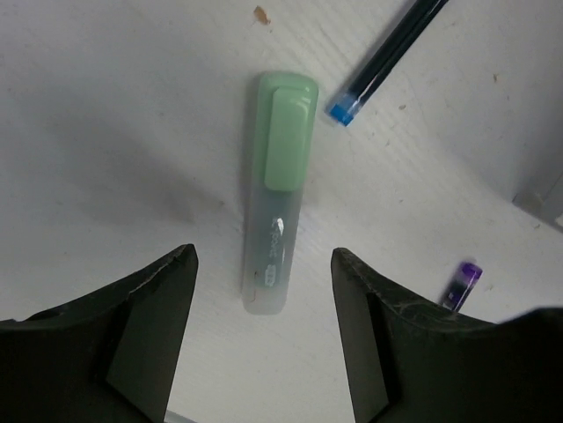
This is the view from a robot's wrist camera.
What's the camera's distance to the surface at x=495, y=60?
14.6 centimetres
How far away from the viewer does the surface at x=498, y=236 sit?
19.1 centimetres
Is the separation between the surface at x=264, y=98 and the camera under 8 centimetres? Write 1 for yes and 0 for no.
0
How far is the surface at x=543, y=211 beyond the surface at x=146, y=354 as seen from the camera?
7.4 centimetres
Say the depth of the surface at x=321, y=31.
13.3 centimetres
Could you estimate how far the surface at x=206, y=74 is from the camera?
13.5 centimetres
Give the 3D distance separating the surface at x=495, y=60 and the surface at x=543, y=211.
8.0 centimetres
